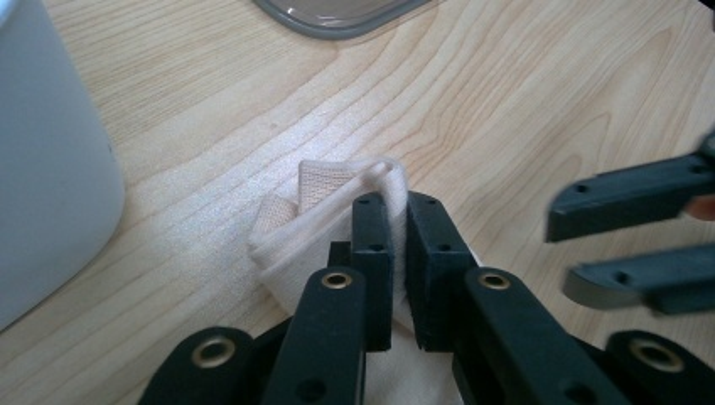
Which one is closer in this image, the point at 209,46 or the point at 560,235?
the point at 560,235

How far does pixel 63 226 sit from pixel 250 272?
0.052 m

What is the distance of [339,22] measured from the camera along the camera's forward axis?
185mm

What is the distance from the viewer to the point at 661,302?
9.0 centimetres

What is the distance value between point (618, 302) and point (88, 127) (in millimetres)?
133

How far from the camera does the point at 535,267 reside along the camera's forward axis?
151mm

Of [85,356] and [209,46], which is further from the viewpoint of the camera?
[209,46]

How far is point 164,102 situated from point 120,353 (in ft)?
0.298

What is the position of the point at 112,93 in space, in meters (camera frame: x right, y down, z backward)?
(-0.093, -0.041, -0.137)

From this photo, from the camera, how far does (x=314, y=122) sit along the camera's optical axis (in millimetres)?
155

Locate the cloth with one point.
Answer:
(307, 210)

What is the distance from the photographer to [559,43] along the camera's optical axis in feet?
0.768

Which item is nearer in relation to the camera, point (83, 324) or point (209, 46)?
point (83, 324)

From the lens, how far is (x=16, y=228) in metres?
0.073

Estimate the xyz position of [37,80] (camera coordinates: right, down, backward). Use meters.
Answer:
(-0.054, -0.021, -0.061)

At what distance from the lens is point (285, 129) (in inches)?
5.90

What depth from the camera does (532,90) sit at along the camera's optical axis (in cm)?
20.4

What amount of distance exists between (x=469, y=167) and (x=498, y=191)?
0.017 metres
